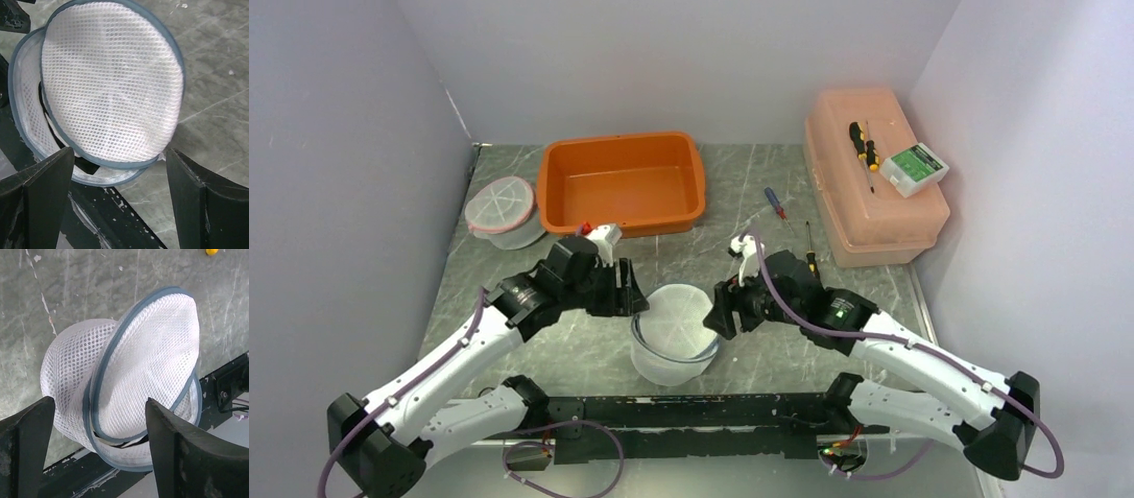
| shallower of the spot at 210,462 and the spot at 148,448 | The spot at 210,462 |
| depth order the spot at 204,382 vs the spot at 107,259 - farther | The spot at 204,382 |
| viewer distance to the spot at 200,355 | 43.0cm |
| nearer to lens (the spot at 165,260 / the spot at 40,260) | The spot at 40,260 |
| straight-line distance the spot at 200,355 to the spot at 165,260 | 18.1cm |
| estimated 3D distance, the spot at 148,448 to the spot at 210,462 | 18.8cm |
| line length the spot at 107,259 to the spot at 40,260 | 8.9cm |
